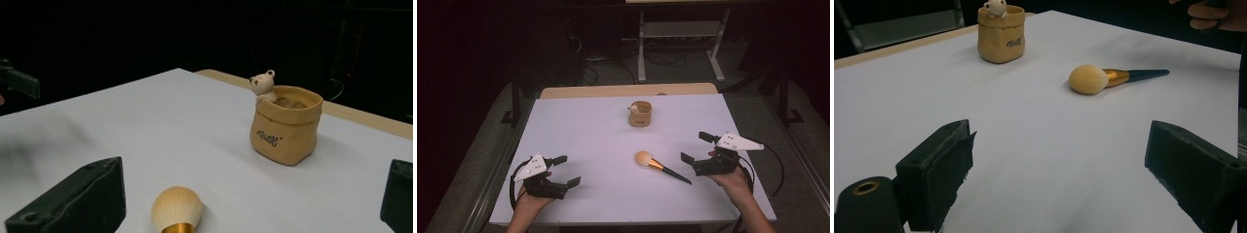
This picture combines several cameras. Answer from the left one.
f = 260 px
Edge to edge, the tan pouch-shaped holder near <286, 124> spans 7.6 centimetres.
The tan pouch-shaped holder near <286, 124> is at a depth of 29.4 centimetres.
